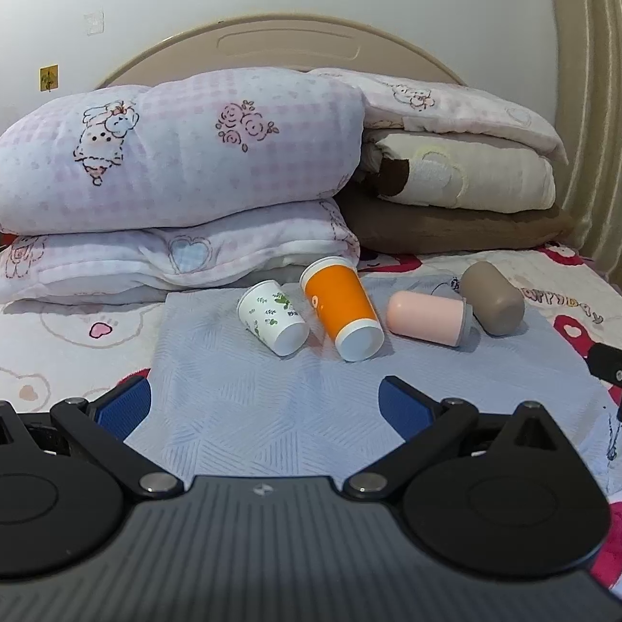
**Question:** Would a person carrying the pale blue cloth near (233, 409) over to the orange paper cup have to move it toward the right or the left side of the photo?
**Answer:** right

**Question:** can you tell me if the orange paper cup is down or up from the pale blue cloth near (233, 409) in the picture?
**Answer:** up

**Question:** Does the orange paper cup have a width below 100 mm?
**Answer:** Yes.

